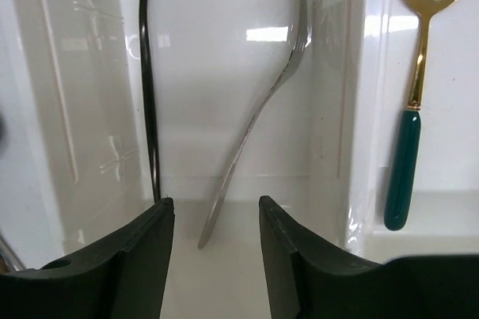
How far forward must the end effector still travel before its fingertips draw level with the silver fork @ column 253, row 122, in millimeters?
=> Approx. 73 mm
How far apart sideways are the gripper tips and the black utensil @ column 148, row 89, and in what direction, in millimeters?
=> 47 mm left
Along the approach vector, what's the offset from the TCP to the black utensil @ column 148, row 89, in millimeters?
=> Approx. 92 mm
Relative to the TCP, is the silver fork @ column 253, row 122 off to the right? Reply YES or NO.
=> YES
